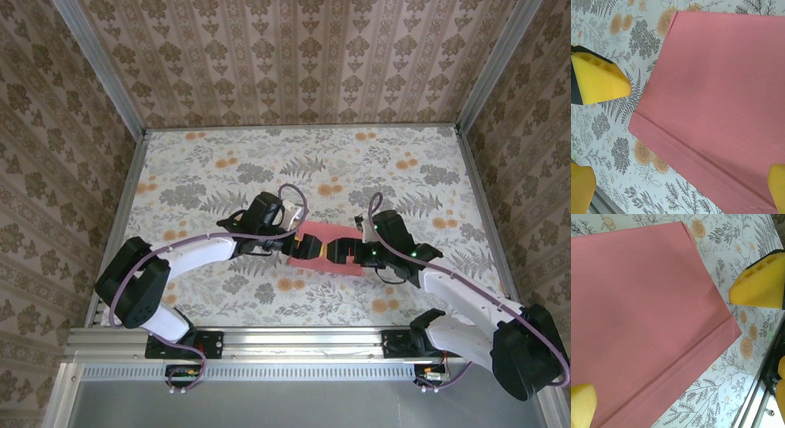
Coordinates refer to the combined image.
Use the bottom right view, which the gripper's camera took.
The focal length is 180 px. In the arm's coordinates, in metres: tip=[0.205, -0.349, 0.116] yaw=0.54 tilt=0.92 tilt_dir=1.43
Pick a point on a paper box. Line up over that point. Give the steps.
Paper box: at (625, 305)
Where the gripper would land: (629, 381)
Offset right in the image: about -0.006 m
Offset up in the image: about 0.066 m
Image right, in the arm's axes = (cos(yaw), sin(yaw)) = (cos(0.54), sin(0.54)) = (0.858, 0.514)
Image up, in the arm's axes = (-sin(yaw), cos(yaw)) = (-0.514, 0.858)
Move = offset right * image right + offset up * image up = -0.006 * (0.858, 0.514) + 0.066 * (-0.514, 0.858) = (-0.039, 0.054) m
Target = tip + move = (0.205, -0.349) + (-0.039, 0.054) = (0.166, -0.295) m
Length of the move = sqrt((-0.039)^2 + 0.054^2) = 0.067 m
Lined up to begin with (within 0.02 m)? 0.067 >= 0.02, so no
